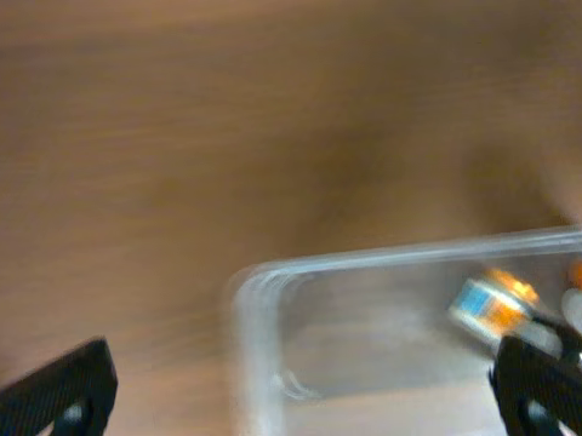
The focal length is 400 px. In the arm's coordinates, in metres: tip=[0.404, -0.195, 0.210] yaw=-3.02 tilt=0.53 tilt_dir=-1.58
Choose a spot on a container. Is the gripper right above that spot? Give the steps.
Container: pixel (359, 362)
Spot straight below the gripper: (285, 281)
Offset right in the picture ~ 0.060 m
Offset up in the picture ~ -0.065 m
Picture right, in the arm's axes = (cos(yaw), sin(yaw)) = (cos(-3.02), sin(-3.02)) = (-0.993, -0.121)
Picture up, in the arm's axes = (-sin(yaw), cos(yaw)) = (0.121, -0.993)
Move = offset right * picture right + offset up * picture up = 0.060 * (-0.993, -0.121) + (-0.065) * (0.121, -0.993) = (-0.067, 0.057) m
New position = tip + move = (0.404, -0.195) + (-0.067, 0.057) = (0.337, -0.138) m
Distance to move = sqrt((-0.067)**2 + 0.057**2) = 0.088 m
Lined up (within 0.02 m)? 0.088 >= 0.02, so no
